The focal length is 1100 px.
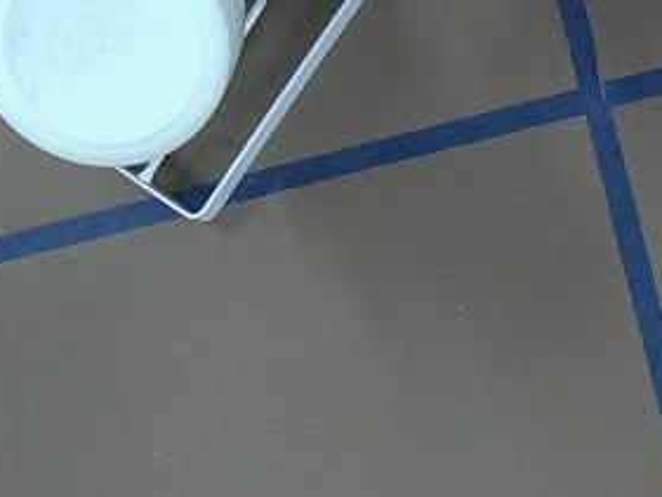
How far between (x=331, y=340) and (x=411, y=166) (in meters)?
0.073

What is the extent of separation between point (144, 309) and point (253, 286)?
0.140 ft

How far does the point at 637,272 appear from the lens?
0.399m

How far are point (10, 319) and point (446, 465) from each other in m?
0.177

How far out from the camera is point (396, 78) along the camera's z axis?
0.419 m

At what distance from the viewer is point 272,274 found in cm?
42.5

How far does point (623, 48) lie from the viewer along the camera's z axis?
1.326 feet

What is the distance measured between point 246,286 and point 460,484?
111 millimetres

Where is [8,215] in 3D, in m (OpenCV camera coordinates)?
(-0.122, -0.012, 0.445)

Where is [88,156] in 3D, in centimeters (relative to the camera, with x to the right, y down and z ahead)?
(-5.6, -2.1, 27.1)

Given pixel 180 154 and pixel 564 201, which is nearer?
pixel 564 201

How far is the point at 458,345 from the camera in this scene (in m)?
0.411

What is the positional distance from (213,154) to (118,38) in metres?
0.168

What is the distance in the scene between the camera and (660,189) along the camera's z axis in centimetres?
39.9

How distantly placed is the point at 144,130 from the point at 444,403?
0.187m

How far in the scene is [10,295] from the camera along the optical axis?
443mm

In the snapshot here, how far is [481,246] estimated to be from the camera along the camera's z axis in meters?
0.411

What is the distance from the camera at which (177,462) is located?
0.429 metres

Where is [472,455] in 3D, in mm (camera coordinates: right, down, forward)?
(53, 78, 408)
